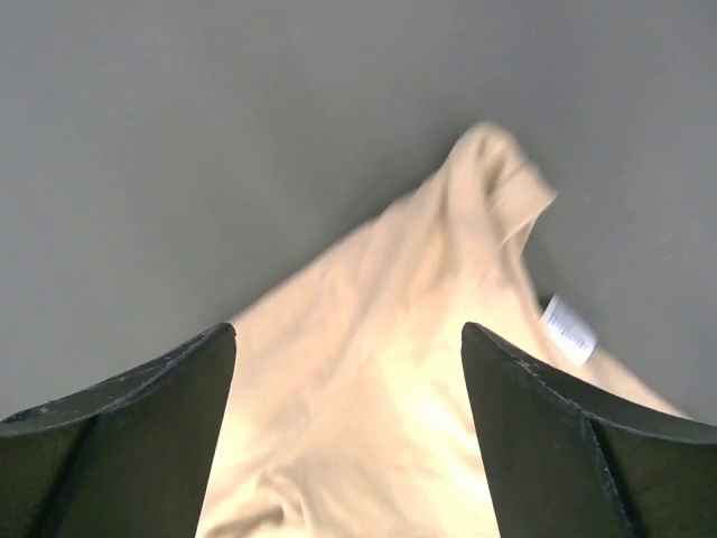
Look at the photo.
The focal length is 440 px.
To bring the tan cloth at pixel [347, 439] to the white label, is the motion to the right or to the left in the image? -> right
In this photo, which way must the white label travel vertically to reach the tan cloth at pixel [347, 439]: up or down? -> down
